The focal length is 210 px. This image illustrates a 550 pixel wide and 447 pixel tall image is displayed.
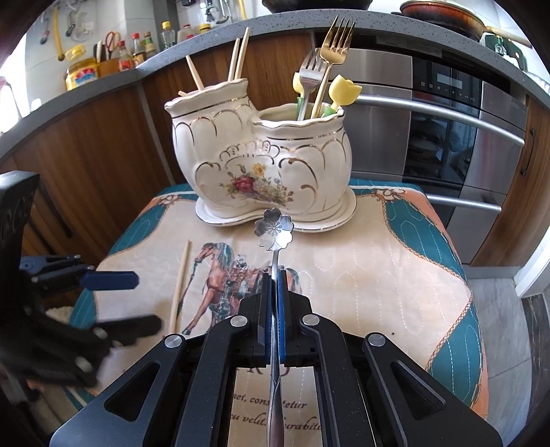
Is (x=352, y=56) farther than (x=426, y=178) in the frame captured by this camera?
No

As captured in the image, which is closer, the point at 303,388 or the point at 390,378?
the point at 390,378

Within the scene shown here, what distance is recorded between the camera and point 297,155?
0.151 meters

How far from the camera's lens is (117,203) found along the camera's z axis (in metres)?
0.434

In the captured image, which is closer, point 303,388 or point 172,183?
point 303,388

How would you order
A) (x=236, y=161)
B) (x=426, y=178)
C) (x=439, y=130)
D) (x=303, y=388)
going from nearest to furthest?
(x=303, y=388) → (x=236, y=161) → (x=426, y=178) → (x=439, y=130)

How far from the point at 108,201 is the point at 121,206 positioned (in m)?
0.046

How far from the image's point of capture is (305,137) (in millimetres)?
144

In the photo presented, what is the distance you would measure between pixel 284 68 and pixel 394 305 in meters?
0.441

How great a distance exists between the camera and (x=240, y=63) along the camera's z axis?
15.2 cm

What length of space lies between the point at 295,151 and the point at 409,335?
0.164m

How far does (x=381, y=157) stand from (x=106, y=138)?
0.662m

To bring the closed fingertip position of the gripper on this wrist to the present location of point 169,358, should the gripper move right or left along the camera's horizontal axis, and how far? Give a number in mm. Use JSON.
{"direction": "left", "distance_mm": 37}

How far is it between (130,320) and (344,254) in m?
0.184

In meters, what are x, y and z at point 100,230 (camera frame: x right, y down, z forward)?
(-0.426, 0.009, 0.388)

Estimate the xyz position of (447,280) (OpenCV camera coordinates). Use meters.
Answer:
(0.158, 0.049, 0.142)

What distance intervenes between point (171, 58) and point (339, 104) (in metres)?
0.451

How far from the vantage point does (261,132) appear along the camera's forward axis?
6.16 inches

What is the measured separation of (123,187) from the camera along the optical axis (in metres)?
0.446

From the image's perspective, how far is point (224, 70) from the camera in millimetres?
367

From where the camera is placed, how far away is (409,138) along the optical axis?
15.10 inches

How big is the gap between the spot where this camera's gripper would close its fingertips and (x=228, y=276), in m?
0.077

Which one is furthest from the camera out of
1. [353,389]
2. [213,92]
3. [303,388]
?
[213,92]

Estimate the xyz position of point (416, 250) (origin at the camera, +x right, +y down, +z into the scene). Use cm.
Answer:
(14.0, 2.3, 17.5)

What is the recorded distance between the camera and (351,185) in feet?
0.880

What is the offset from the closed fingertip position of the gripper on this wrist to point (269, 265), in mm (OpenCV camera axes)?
(-6, -1, 65)

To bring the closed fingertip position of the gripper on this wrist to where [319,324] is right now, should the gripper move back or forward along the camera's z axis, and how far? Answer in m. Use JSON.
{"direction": "back", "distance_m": 0.054}
